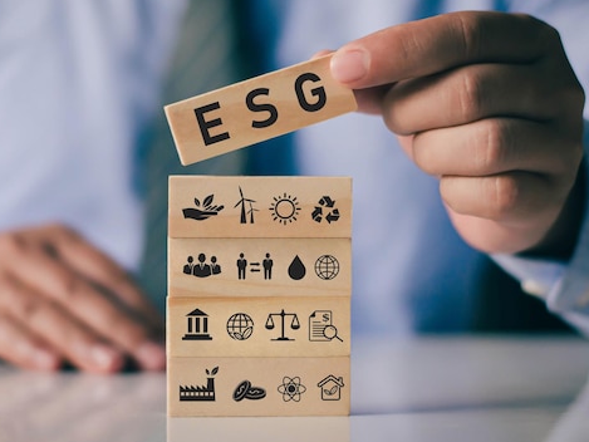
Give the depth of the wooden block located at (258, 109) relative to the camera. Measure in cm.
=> 47.2cm
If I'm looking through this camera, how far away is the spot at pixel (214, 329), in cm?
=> 47.3cm
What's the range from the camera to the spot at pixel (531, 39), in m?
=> 0.499m
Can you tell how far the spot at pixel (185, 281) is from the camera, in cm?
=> 47.1cm
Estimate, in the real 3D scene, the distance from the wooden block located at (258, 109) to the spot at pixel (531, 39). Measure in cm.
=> 12.4cm
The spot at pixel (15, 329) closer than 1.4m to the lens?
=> yes
